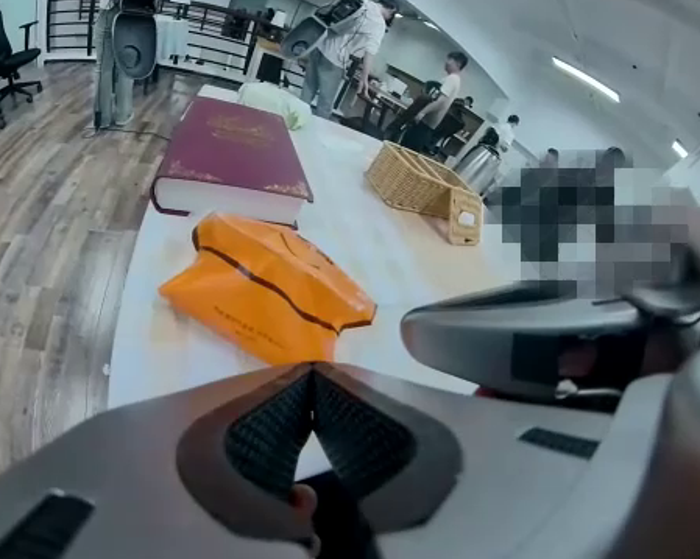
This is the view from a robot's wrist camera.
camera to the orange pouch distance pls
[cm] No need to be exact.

14 cm

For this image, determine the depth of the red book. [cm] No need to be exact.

23 cm

